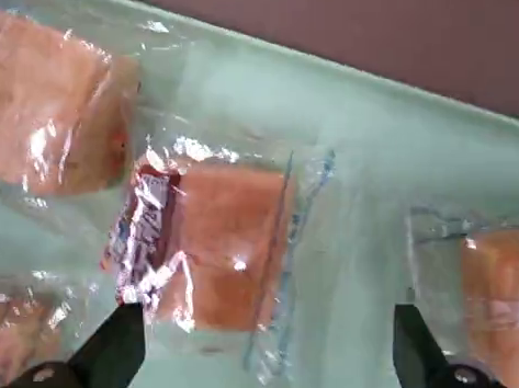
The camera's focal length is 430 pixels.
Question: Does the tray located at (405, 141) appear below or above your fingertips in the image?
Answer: above

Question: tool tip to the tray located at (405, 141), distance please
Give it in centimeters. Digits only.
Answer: 11.5

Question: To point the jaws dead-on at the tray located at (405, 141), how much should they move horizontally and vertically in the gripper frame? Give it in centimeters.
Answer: right 6.5 and up 5.8

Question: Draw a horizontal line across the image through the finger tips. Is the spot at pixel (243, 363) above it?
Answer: no

